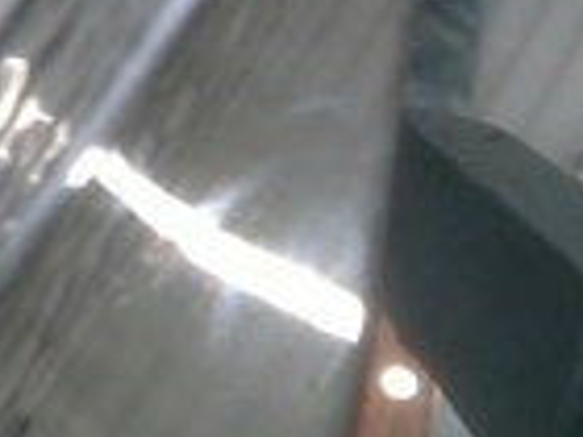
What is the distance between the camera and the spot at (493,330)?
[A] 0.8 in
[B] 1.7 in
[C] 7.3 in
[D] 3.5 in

D

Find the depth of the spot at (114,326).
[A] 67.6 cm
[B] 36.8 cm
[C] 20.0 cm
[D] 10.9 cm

C

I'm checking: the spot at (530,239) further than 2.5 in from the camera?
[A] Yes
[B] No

A

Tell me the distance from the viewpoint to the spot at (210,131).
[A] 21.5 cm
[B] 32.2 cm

A

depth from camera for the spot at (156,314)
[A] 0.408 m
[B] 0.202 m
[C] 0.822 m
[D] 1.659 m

B

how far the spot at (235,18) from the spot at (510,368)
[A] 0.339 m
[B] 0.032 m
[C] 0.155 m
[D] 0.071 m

C

